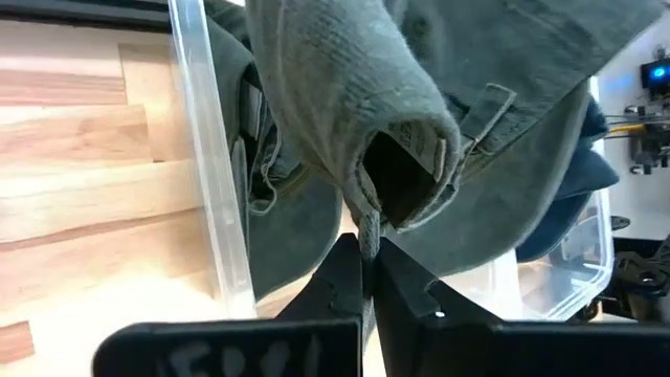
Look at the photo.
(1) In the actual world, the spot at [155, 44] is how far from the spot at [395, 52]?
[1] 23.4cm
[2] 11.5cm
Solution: [1]
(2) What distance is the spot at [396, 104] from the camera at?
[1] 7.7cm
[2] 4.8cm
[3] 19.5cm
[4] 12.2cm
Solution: [1]
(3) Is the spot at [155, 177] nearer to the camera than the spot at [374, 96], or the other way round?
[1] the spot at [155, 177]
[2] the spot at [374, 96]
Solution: [2]
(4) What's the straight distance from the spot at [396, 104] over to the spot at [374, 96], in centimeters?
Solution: 0.5cm
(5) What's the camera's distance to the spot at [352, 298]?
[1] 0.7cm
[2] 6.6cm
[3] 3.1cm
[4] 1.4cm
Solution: [2]
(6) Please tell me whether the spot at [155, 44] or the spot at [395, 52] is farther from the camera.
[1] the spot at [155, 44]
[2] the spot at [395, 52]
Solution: [1]
